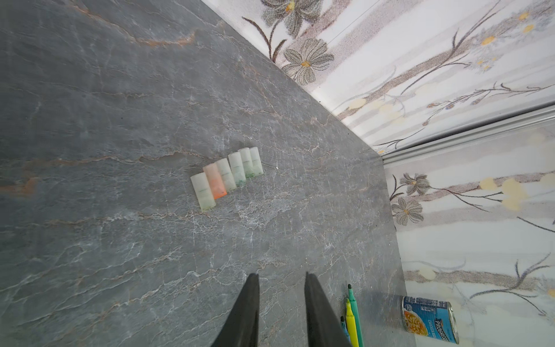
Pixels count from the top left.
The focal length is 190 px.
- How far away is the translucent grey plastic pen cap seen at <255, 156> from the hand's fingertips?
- About 7.3 in.
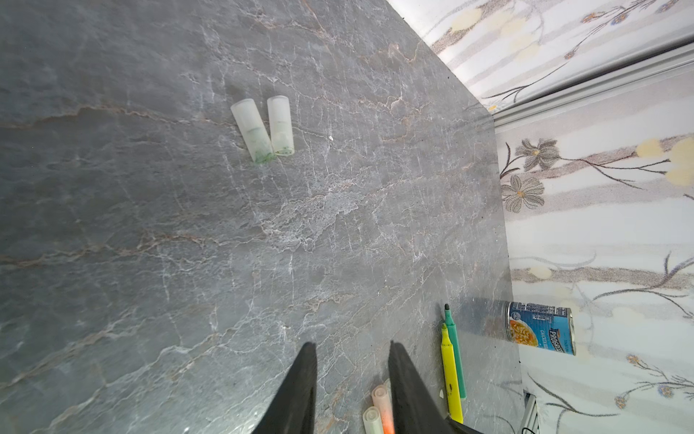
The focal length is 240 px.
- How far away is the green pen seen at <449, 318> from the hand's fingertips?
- About 10.9 in.
